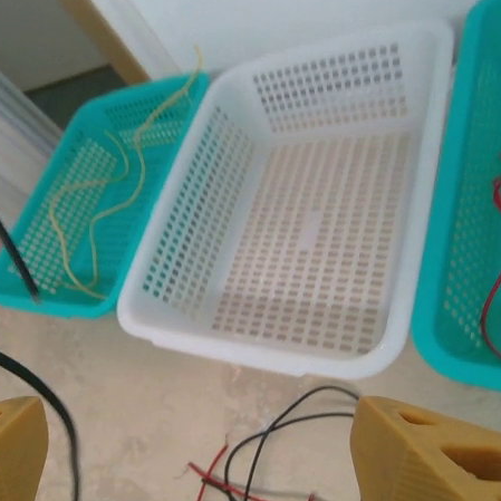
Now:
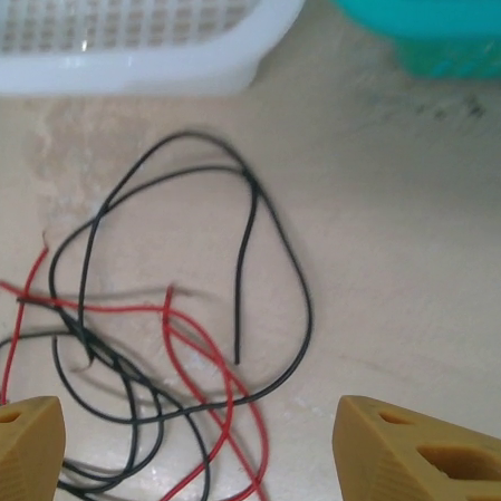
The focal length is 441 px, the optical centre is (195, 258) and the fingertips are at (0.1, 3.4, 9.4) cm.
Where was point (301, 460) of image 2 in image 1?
out of view
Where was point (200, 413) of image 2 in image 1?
out of view
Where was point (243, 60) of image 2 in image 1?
[368, 376]
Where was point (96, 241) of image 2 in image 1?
[263, 448]
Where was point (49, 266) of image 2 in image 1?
[226, 459]
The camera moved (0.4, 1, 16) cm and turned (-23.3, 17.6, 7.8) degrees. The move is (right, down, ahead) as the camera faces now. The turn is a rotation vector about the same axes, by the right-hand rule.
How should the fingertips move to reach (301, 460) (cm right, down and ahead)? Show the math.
Match in image 1: out of view, so can't triangulate
Estimated depth ≈ 23.0 cm
Right of the camera = (x - centre x) · depth / focal length = (301 - 195) · 23.0 / 441 = 5.5 cm
Down from the camera = (y - centre y) · depth / focal length = (460 - 258) · 23.0 / 441 = 10.5 cm
From the fingertips = (right, down, depth) - fingertips = (5.5, 10.5, 23.0) - (0.1, 3.4, 9.4) = (5.4, 7.1, 13.6) cm
If I closed now, would that point be between the fingertips? no
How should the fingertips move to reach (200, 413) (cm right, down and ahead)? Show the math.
Match in image 1: out of view, so can't triangulate
Estimated depth ≈ 24.8 cm
Right of the camera = (x - centre x) · depth / focal length = (200 - 195) · 24.8 / 441 = 0.3 cm
Down from the camera = (y - centre y) · depth / focal length = (413 - 258) · 24.8 / 441 = 8.7 cm
From the fingertips = (right, down, depth) - fingertips = (0.3, 8.7, 24.8) - (0.1, 3.4, 9.4) = (0.2, 5.3, 15.4) cm
If I closed now, would that point be between the fingertips? no
